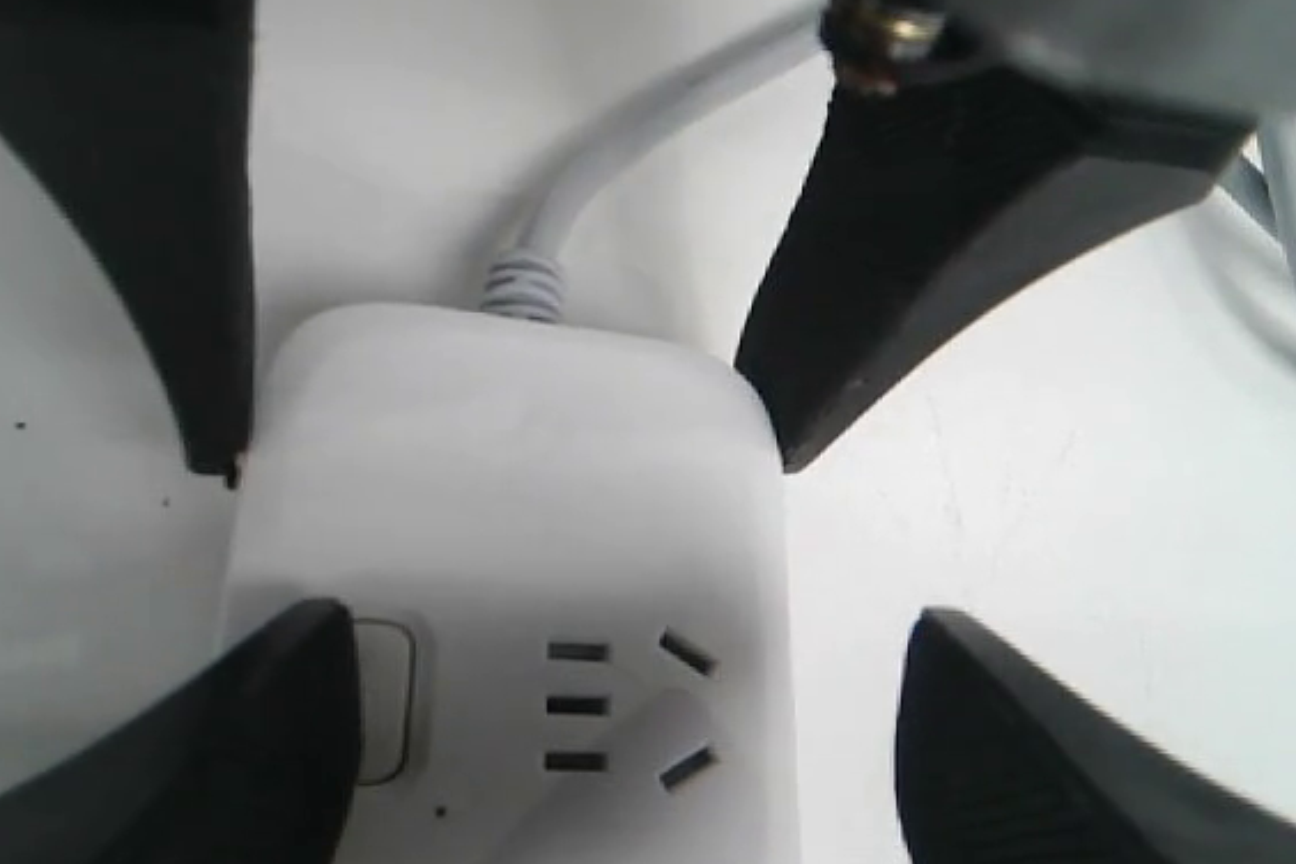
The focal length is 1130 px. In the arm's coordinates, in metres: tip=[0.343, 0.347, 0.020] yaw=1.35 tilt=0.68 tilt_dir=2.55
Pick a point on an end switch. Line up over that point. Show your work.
End switch: at (391, 697)
Going straight down, the gripper lands at: (585, 746)
Gap right in the picture ≈ -0.023 m
Gap up in the picture ≈ 0.005 m
Picture right, in the arm's axes = (cos(yaw), sin(yaw)) = (cos(1.35), sin(1.35)) = (0.219, 0.976)
Picture up, in the arm's axes = (-sin(yaw), cos(yaw)) = (-0.976, 0.219)
Move = gap right * picture right + gap up * picture up = -0.023 * (0.219, 0.976) + 0.005 * (-0.976, 0.219) = (-0.010, -0.021) m
Target = tip + move = (0.343, 0.347) + (-0.010, -0.021) = (0.333, 0.326) m
Length of the move = sqrt((-0.010)^2 + (-0.021)^2) = 0.023 m
Lined up already (within 0.02 m)? 0.023 >= 0.02, so no
